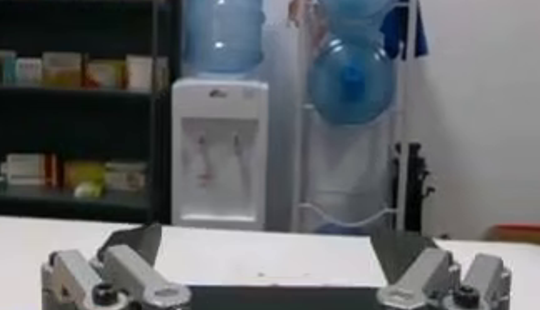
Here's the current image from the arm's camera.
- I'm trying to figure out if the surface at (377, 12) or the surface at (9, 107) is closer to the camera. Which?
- the surface at (377, 12)
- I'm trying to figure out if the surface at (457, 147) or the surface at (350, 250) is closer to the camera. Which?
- the surface at (350, 250)
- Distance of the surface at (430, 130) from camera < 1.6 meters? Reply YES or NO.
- NO
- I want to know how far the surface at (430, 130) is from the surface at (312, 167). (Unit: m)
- 0.45 meters
